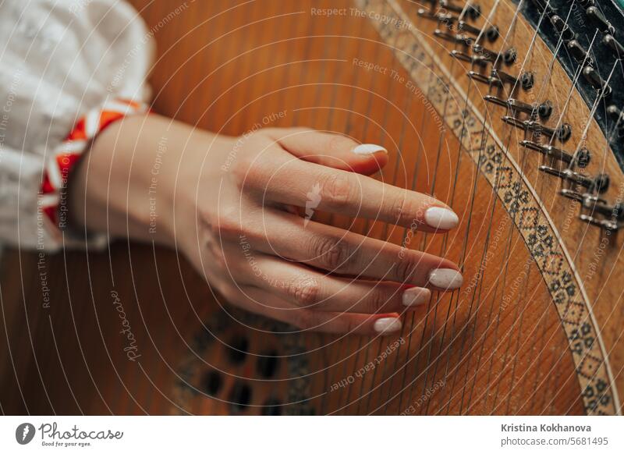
distance from camera to the tuning peg seen at column 540, row 128? In centimetres, please. Answer: 43.6 cm.
depth of the spot at column 476, row 111
In centimetres, please. Answer: 43.8 cm.
Along the viewing direction, how far away is the spot at column 199, row 133? In centimetres, please. Answer: 44.6 cm.
Is the gap between the camera and the spot at column 204, row 274 smaller than 60 cm? Answer: Yes.
